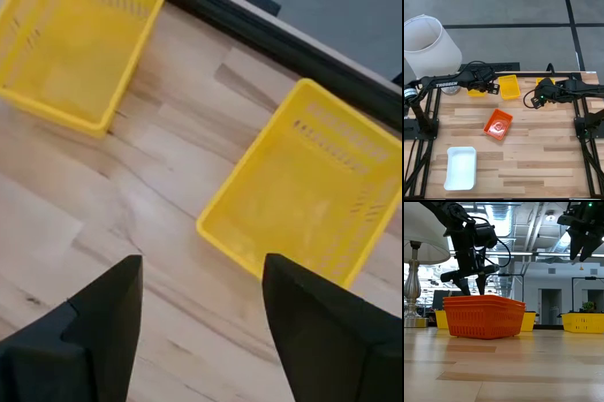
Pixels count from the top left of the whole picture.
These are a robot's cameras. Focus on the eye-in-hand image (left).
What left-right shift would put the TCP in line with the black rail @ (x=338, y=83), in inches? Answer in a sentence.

To line the gripper up with the black rail @ (x=338, y=83), it needs to move 5.9 inches to the right.

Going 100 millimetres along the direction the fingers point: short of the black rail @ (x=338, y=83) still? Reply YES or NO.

YES

